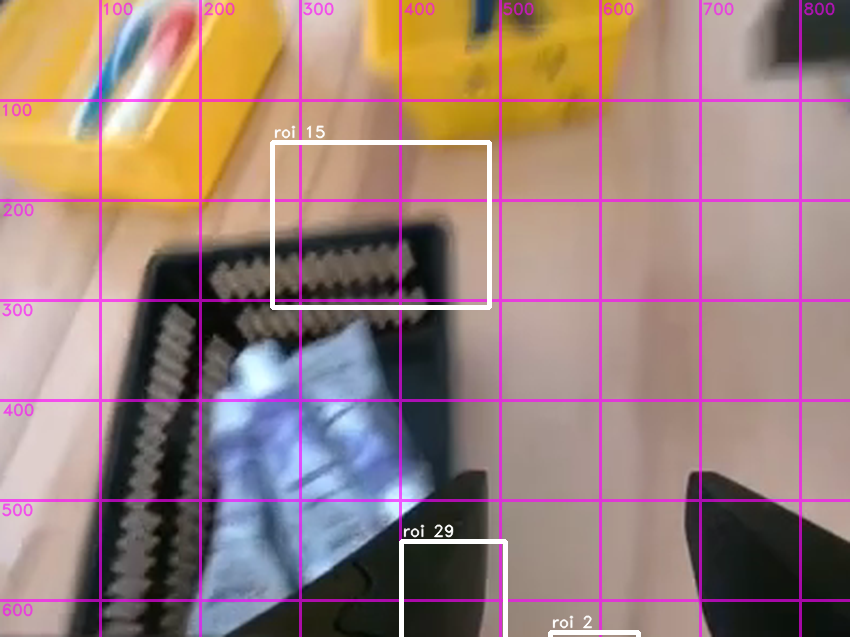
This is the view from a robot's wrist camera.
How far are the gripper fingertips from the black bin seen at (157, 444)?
About 0.186 meters
